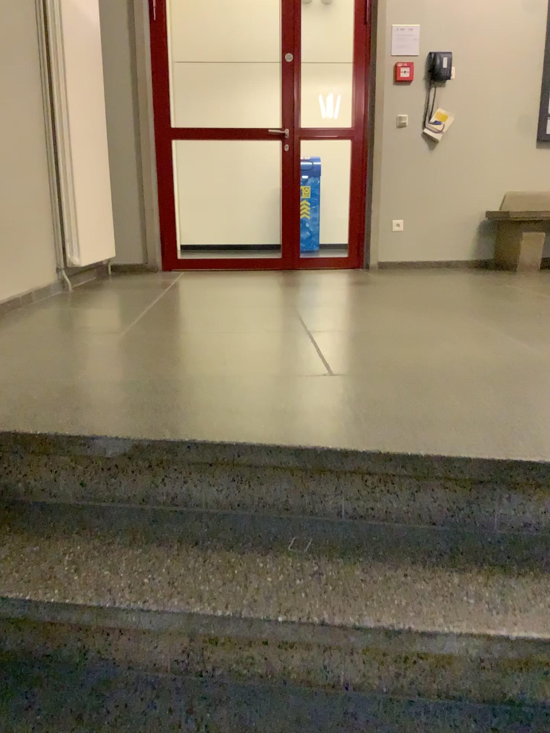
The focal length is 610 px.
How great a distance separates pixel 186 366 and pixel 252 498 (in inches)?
25.5

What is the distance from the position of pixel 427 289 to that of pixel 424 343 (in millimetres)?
1635

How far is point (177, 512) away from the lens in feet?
4.30

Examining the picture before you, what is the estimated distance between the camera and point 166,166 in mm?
4844

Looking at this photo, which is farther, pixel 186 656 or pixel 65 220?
pixel 65 220

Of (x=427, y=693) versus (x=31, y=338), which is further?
(x=31, y=338)

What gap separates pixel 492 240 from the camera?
15.6ft

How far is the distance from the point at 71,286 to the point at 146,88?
1.91m

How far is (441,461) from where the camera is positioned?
122 cm

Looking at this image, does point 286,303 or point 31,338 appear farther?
point 286,303

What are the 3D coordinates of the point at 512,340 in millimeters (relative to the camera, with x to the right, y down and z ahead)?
(864, -64, 2209)

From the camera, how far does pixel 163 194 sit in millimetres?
4875

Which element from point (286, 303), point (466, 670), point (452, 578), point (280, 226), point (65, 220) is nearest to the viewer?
point (466, 670)

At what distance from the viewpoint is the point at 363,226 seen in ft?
16.1

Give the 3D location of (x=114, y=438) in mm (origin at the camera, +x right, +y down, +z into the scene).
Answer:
(-341, 170, 1307)

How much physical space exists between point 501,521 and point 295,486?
1.39ft

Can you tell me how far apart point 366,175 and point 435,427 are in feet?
12.7

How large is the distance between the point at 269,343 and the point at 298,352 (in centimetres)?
16

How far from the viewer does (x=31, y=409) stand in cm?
146

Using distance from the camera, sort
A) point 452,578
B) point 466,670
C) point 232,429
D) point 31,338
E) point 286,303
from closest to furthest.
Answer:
1. point 466,670
2. point 452,578
3. point 232,429
4. point 31,338
5. point 286,303

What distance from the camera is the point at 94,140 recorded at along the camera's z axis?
4180 mm

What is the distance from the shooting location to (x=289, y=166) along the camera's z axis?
16.0 feet

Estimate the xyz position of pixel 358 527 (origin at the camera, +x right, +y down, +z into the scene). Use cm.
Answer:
(17, 35, 126)
